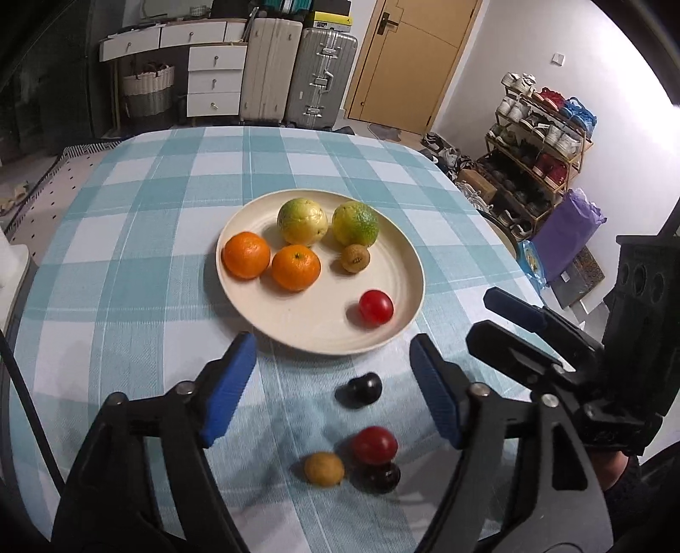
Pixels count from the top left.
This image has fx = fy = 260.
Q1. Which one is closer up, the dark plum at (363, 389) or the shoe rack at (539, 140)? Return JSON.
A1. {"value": "dark plum"}

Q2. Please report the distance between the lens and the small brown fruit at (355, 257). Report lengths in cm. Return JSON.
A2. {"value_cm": 24.2}

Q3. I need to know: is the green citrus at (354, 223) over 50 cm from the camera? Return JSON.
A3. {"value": false}

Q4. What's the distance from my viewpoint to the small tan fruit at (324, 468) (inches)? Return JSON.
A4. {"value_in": 4.9}

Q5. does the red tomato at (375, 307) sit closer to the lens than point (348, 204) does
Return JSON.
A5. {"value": true}

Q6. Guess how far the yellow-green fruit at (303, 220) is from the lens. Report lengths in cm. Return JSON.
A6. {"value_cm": 23.2}

